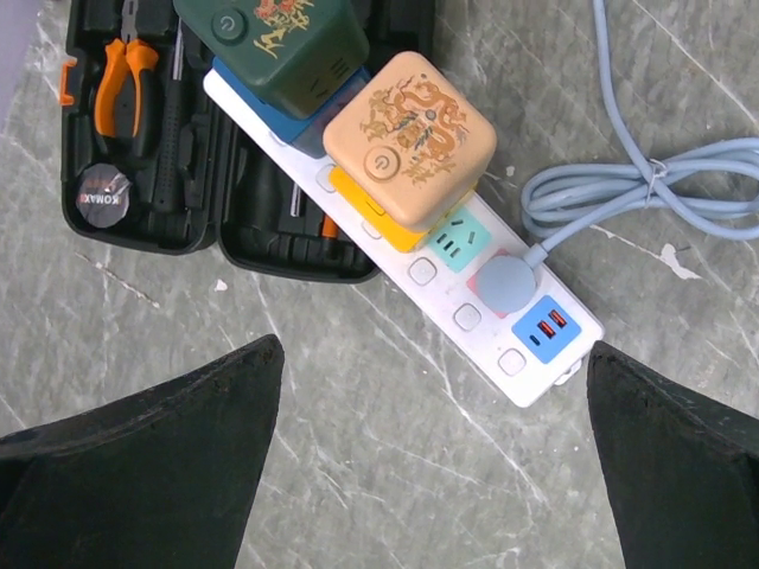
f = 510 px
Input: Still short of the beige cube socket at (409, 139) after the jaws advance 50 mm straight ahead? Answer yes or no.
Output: Yes.
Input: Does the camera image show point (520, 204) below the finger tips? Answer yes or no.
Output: No.
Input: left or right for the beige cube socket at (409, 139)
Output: Left.
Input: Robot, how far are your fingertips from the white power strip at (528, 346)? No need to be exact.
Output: Approximately 0.20 m.
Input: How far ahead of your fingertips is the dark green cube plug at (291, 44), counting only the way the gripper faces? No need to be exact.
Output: Approximately 0.12 m.
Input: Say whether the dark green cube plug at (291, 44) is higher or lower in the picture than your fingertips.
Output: Higher.
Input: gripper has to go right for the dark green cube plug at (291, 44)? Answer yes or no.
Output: No.
